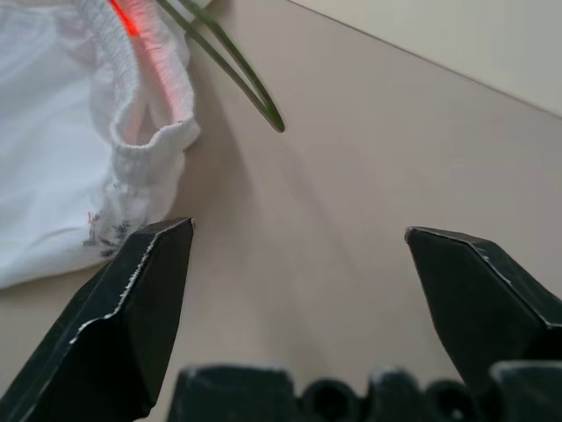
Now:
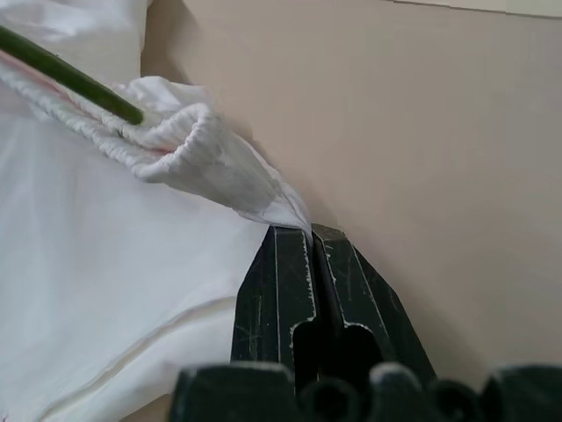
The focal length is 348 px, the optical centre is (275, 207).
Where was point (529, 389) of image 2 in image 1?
on the gripper
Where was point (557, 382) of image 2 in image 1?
on the gripper
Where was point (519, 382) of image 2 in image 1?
on the gripper
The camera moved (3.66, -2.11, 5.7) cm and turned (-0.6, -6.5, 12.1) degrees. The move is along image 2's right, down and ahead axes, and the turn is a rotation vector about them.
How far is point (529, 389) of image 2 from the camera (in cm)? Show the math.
Same point in image 1: it moves with the camera, so can't triangulate
Estimated depth ≈ 4.7 cm
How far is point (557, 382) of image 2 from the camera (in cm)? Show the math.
Same point in image 1: it moves with the camera, so can't triangulate
Estimated depth ≈ 4.8 cm
